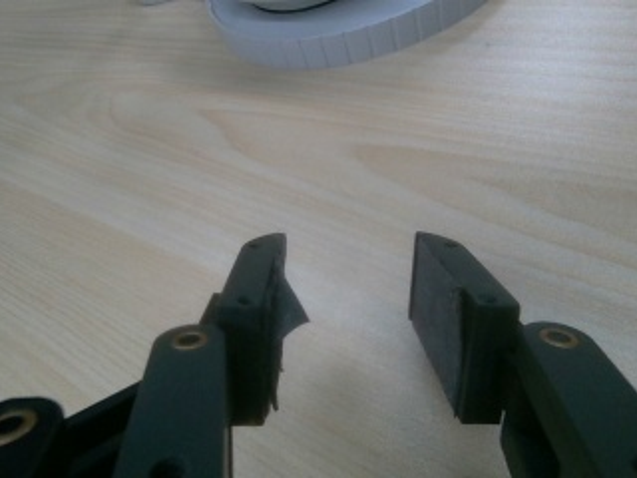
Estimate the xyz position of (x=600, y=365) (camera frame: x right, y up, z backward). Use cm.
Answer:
(4.1, -1.8, -6.3)

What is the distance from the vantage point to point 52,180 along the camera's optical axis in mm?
211

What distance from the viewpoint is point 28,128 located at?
0.811 ft

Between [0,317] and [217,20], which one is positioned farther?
[217,20]

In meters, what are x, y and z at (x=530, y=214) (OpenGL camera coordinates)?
(0.062, 0.007, -0.127)

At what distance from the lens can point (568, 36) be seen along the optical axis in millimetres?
160

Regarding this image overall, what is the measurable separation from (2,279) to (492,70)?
0.217 m

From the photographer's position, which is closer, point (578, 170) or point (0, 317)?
point (578, 170)

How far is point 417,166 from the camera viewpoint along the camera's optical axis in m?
0.149

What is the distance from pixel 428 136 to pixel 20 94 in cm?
26.8

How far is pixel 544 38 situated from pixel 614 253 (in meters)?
0.094

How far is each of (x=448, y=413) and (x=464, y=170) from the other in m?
0.077

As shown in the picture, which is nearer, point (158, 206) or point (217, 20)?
point (158, 206)

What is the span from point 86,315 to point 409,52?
0.542ft

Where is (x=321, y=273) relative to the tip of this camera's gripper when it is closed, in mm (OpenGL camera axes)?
(-6, -5, -24)

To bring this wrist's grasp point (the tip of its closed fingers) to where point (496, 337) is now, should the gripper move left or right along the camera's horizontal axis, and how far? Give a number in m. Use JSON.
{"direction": "right", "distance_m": 0.023}

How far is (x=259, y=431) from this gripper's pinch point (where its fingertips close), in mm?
50

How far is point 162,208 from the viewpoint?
17.6 cm

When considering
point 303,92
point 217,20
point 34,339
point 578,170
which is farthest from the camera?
point 217,20

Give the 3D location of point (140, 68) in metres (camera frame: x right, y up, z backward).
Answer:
(-0.102, 0.098, -0.245)

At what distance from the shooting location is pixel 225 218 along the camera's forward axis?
0.162 meters

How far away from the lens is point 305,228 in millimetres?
149

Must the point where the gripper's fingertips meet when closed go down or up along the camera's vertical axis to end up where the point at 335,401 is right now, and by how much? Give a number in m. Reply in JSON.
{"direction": "down", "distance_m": 0.036}

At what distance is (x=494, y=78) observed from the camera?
0.160 m

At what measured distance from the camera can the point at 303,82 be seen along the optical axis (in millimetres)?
193

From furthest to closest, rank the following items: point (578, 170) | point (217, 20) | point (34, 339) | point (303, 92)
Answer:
point (217, 20) > point (303, 92) > point (34, 339) > point (578, 170)

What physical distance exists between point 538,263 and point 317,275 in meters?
0.063
